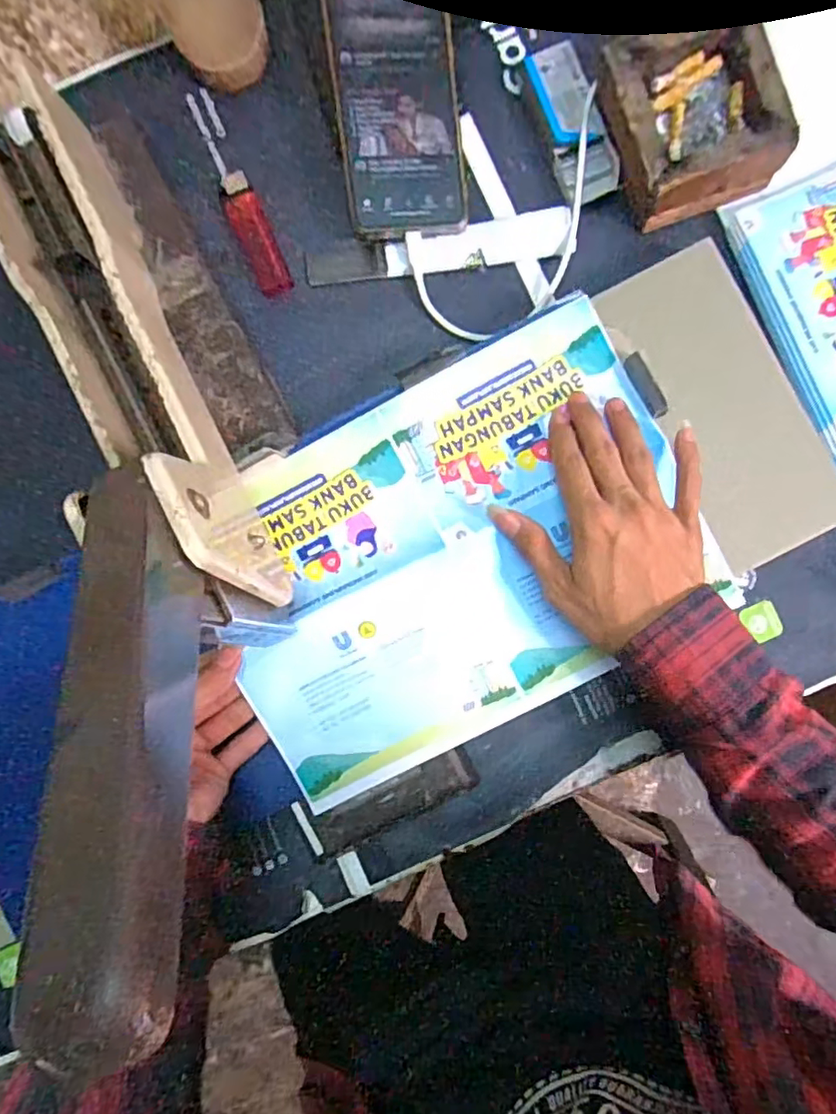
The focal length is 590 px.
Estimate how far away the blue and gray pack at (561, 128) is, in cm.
39.8
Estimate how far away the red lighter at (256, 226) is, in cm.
40.4
